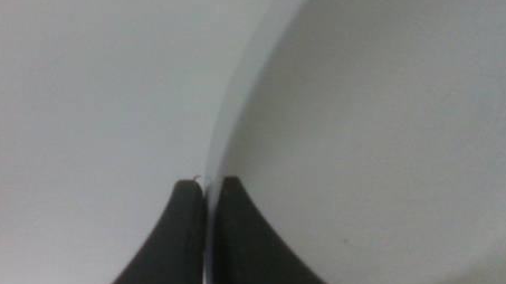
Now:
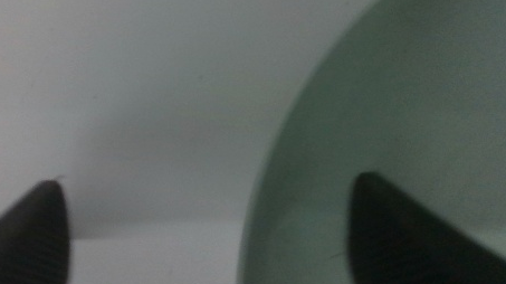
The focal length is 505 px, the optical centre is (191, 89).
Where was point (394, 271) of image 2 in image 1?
on the gripper
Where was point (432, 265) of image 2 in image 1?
on the gripper
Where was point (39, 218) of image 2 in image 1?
on the gripper
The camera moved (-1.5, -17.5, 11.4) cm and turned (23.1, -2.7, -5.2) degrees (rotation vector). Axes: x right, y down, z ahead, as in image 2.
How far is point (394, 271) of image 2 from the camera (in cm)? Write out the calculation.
Match in image 1: it moves with the camera, so can't triangulate
Depth ≈ 9.6 cm
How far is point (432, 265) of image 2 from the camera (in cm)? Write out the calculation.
Match in image 1: it moves with the camera, so can't triangulate
Depth ≈ 8.2 cm
